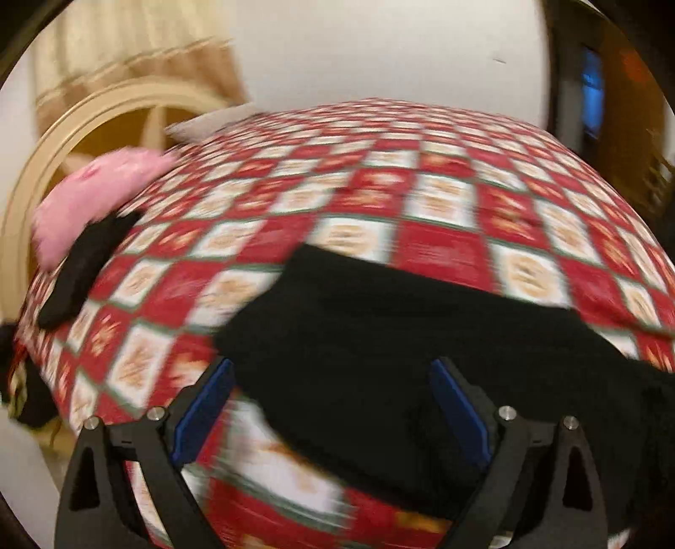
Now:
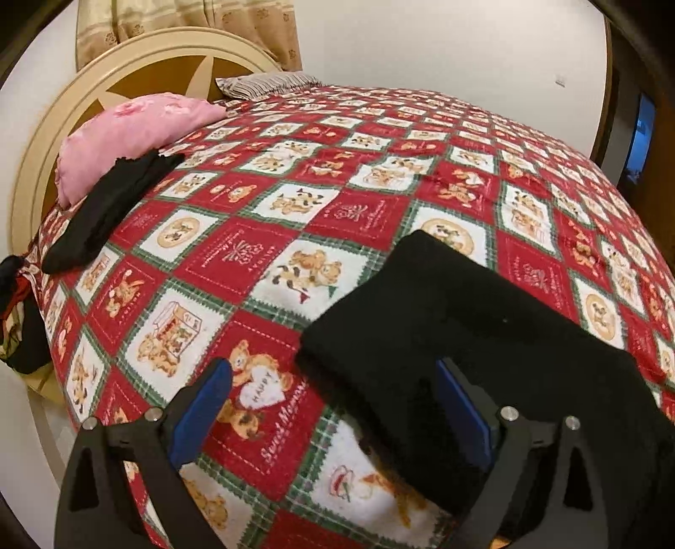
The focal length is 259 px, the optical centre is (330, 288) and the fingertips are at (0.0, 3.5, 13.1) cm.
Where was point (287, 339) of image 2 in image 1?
[214, 348]
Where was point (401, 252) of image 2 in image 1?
[292, 264]
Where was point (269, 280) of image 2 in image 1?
[204, 306]
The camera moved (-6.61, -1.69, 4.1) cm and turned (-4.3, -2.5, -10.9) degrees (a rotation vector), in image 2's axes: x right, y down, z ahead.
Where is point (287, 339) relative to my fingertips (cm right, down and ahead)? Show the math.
Same point in image 1: (214, 348)
Lens distortion: too large to triangulate
Depth by eye ~ 16.0 cm
Right of the camera = (x - centre x) * depth / focal length = (287 - 330) * 16.0 / 259 = -2.7 cm
Down from the camera = (y - centre y) * depth / focal length = (339 - 288) * 16.0 / 259 = 3.2 cm
From the fingertips = (right, down, depth) - fingertips = (-2.7, 3.2, 16.0) - (0.0, 3.5, 13.1) = (-2.7, -0.3, 2.9) cm
Would the fingertips close on that exact spot? no
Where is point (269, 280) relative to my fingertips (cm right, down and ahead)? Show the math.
Same point in image 1: (204, 306)
Lens distortion: too large to triangulate
Depth by eye ~ 19.4 cm
Right of the camera = (x - centre x) * depth / focal length = (269 - 330) * 19.4 / 259 = -4.6 cm
Down from the camera = (y - centre y) * depth / focal length = (280 - 288) * 19.4 / 259 = -0.6 cm
From the fingertips = (right, down, depth) - fingertips = (-4.6, -0.6, 19.4) - (0.0, 3.5, 13.1) = (-4.6, -4.1, 6.3) cm
Would the fingertips close on that exact spot? no
